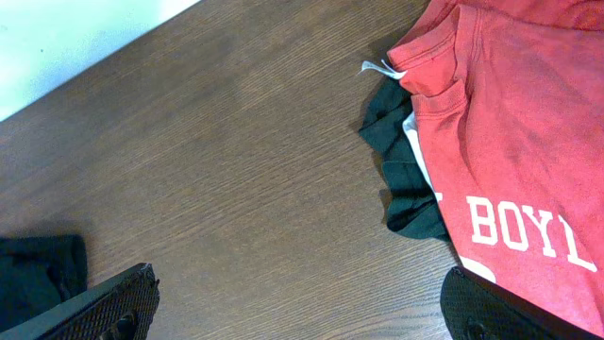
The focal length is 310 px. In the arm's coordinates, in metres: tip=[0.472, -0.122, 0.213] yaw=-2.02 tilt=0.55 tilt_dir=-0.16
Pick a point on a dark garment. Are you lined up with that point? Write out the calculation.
Dark garment: pixel (413, 218)
Going straight down, the gripper lands at: (338, 225)
Offset right in the picture ≈ 0.071 m
Offset up in the picture ≈ 0.009 m
Picture right, in the arm's axes = (cos(yaw), sin(yaw)) = (cos(-2.02), sin(-2.02)) = (-0.434, -0.901)
Picture up, in the arm's axes = (-sin(yaw), cos(yaw)) = (0.901, -0.434)
Move = offset right × picture right + offset up × picture up = 0.071 × (-0.434, -0.901) + 0.009 × (0.901, -0.434) = (-0.023, -0.068) m
New position = tip + move = (0.472, -0.122) + (-0.023, -0.068) = (0.449, -0.190) m
Distance to move = √((-0.023)² + (-0.068)²) = 0.072 m
Lined up (within 0.02 m)? 0.072 ≥ 0.02, so no
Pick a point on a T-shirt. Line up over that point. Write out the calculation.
T-shirt: pixel (502, 79)
Going straight down, the gripper lands at: (338, 225)
Offset right in the picture ≈ 0.147 m
Offset up in the picture ≈ 0.133 m
Picture right, in the arm's axes = (cos(yaw), sin(yaw)) = (cos(-2.02), sin(-2.02)) = (-0.434, -0.901)
Picture up, in the arm's axes = (-sin(yaw), cos(yaw)) = (0.901, -0.434)
Move = offset right × picture right + offset up × picture up = 0.147 × (-0.434, -0.901) + 0.133 × (0.901, -0.434) = (0.056, -0.190) m
New position = tip + move = (0.472, -0.122) + (0.056, -0.190) = (0.528, -0.312) m
Distance to move = √(0.056² + (-0.190)²) = 0.198 m
Lined up to begin with (within 0.02 m)? 0.198 ≥ 0.02, so no
